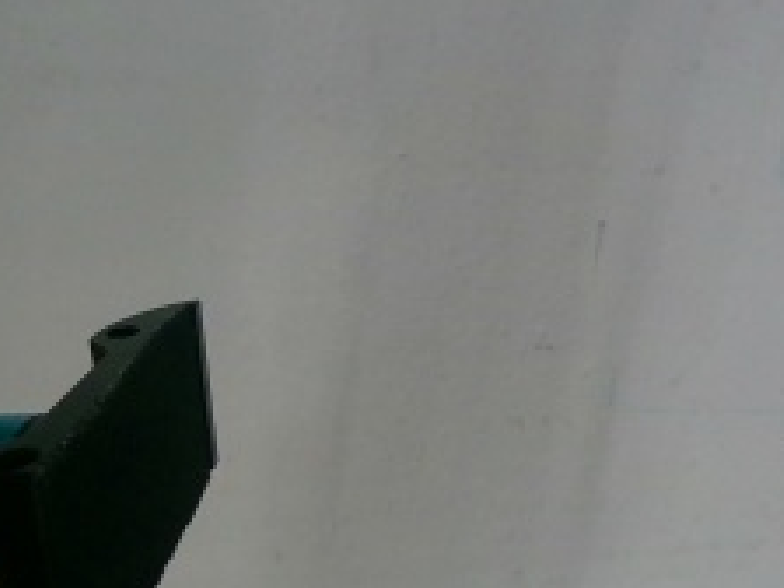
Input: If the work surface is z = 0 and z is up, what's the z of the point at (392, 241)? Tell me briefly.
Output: Measured up from the work surface, the point at (392, 241) is at 0.0 cm.
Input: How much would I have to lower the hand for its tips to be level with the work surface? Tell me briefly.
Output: To bring its tips level with the work surface, the hand must descend 13.1 cm.
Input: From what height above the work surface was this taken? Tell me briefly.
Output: The lens's height over the work surface is 23.6 cm.
